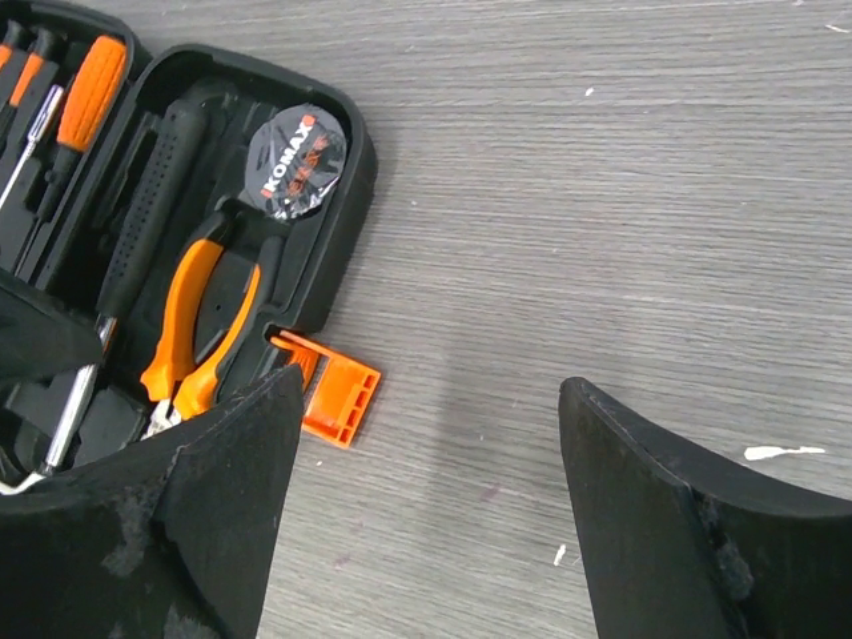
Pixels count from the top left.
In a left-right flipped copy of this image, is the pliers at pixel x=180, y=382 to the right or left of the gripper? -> right
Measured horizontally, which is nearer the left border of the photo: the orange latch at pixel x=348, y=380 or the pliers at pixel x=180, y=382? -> the pliers
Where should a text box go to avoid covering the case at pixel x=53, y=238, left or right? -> right
